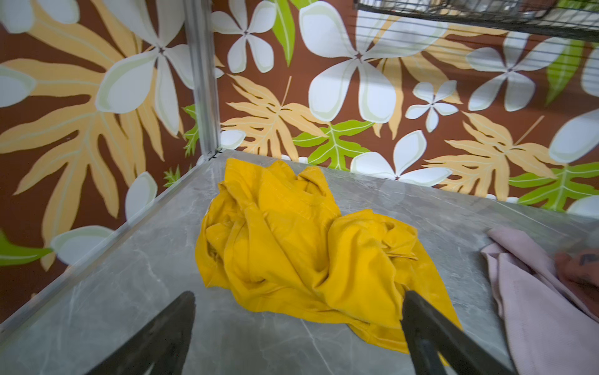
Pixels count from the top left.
what is distance of the spot at pixel [373, 303] to the camera
About 19.1 cm
What's the distance to the spot at pixel [396, 349] from the camera position?
About 20.3 cm
When you look at this photo, can you tell me which of the two, the spot at pixel [386, 104] or the spot at pixel [309, 209], is positioned farther away from the camera that took it?
The spot at pixel [386, 104]
Which object has the greater depth, the spot at pixel [422, 313] or the spot at pixel [183, 158]?
The spot at pixel [183, 158]
Work out how far the spot at pixel [204, 201] is from the camera's viewpoint.
About 35.3 cm
Between the spot at pixel [204, 201] and the spot at pixel [396, 349], how far is it?
About 31.9 cm
